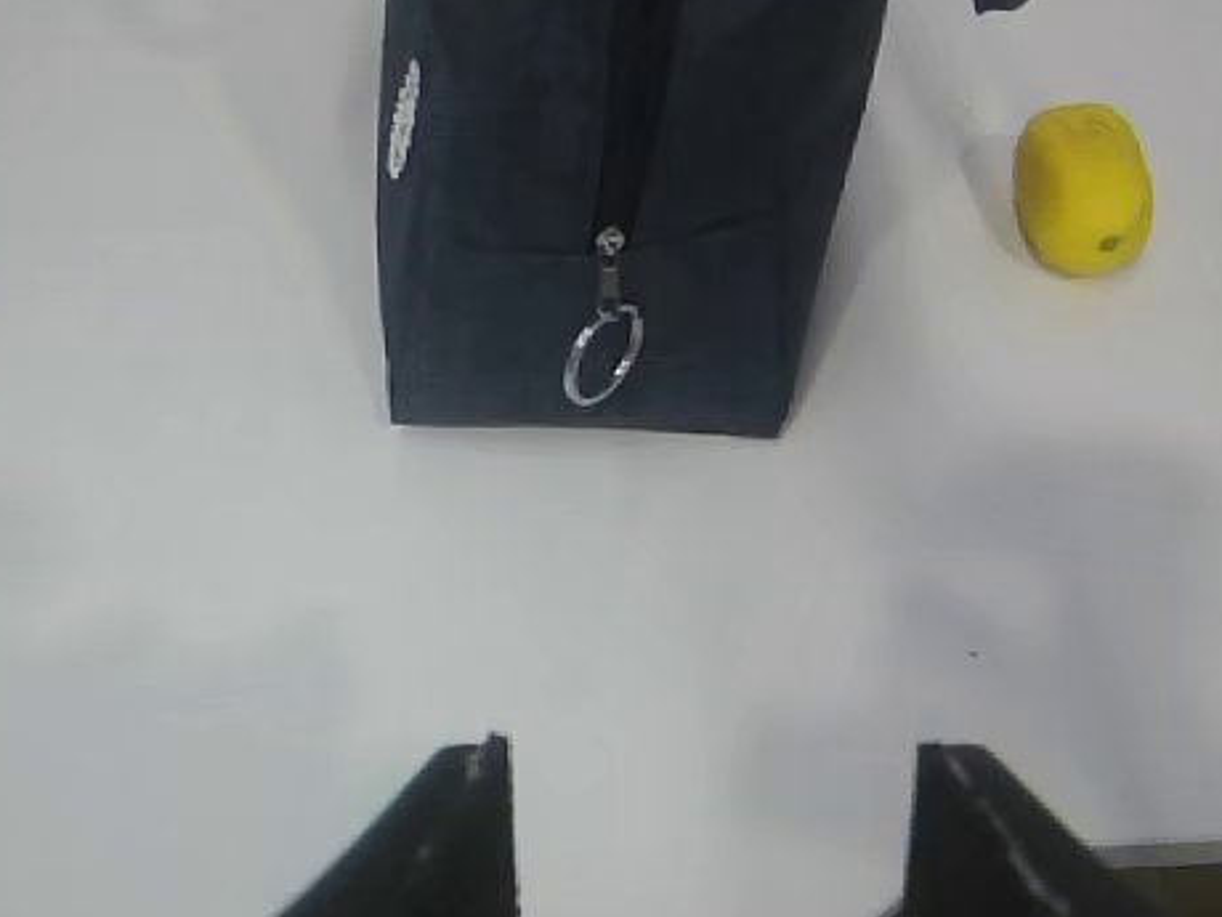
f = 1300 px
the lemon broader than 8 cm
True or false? False
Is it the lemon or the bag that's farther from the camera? The lemon lies farther out.
